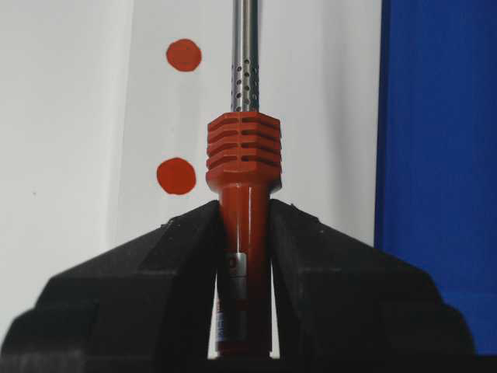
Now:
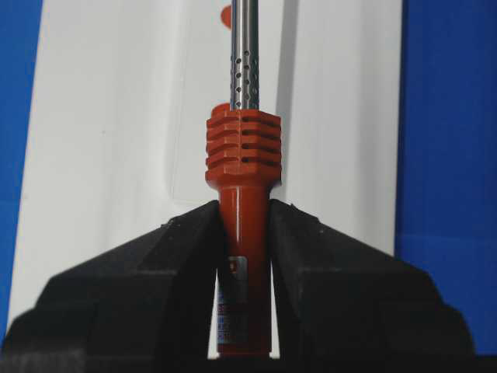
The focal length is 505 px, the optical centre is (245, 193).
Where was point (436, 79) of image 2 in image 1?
[422, 111]
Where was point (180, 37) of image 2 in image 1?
[123, 77]
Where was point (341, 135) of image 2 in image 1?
[313, 182]
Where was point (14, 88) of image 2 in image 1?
out of view
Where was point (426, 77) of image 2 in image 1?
[410, 109]
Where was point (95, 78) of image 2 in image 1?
[26, 127]
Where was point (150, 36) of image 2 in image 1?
[89, 75]
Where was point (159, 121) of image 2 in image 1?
[102, 175]
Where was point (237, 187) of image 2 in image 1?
moved
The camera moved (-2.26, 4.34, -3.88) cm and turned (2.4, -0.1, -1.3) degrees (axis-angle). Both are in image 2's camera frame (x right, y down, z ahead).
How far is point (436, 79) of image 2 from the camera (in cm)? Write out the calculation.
Same point in image 1: (422, 111)
Lens distortion: small
Corrected for the turn = (422, 111) rotated by (-2.4, 0.1, 1.3) degrees = (424, 137)
Parallax in y = 137 − 79 = 58 px
Pixels from centre = 137 − 193 = -56 px
Depth = (focal length × move down − pixels from centre × move ahead) ÷ parallax = (505 × 4.34 − (-56) × (-3.88)) ÷ 58 = (2191.7 − 217.28) ÷ 58 = 1974.42 ÷ 58 = 34.0 cm
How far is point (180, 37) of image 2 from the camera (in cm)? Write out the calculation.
Same point in image 1: (123, 77)
Lens distortion: small
Corrected for the turn = (123, 77) rotated by (-2.4, 0.1, 1.3) degrees = (127, 96)
Parallax in y = 96 − 37 = 59 px
Pixels from centre = 96 − 193 = -97 px
Depth = (focal length × move down − pixels from centre × move ahead) ÷ parallax = (505 × 4.34 − (-97) × (-3.88)) ÷ 59 = (2191.7 − 376.36) ÷ 59 = 1815.34 ÷ 59 = 30.8 cm
